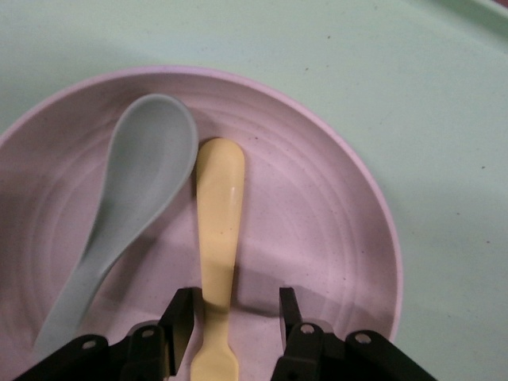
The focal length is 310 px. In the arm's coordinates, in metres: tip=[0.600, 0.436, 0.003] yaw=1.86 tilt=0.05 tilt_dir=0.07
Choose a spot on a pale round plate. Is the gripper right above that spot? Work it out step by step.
Pale round plate: pixel (318, 236)
Going straight down, the gripper lands at: (235, 303)
Gap right in the picture ~ 0.043 m
Gap up in the picture ~ 0.037 m
Picture right, in the arm's axes = (cos(yaw), sin(yaw)) = (cos(1.86), sin(1.86)) = (-0.285, 0.958)
Picture up, in the arm's axes = (-sin(yaw), cos(yaw)) = (-0.958, -0.285)
Move = gap right * picture right + gap up * picture up = 0.043 * (-0.285, 0.958) + 0.037 * (-0.958, -0.285) = (-0.048, 0.031) m
Goal = tip + move = (0.600, 0.436) + (-0.048, 0.031) = (0.552, 0.467) m
Distance to move = sqrt((-0.048)**2 + 0.031**2) = 0.057 m
Lined up (within 0.02 m)? 0.057 >= 0.02, so no
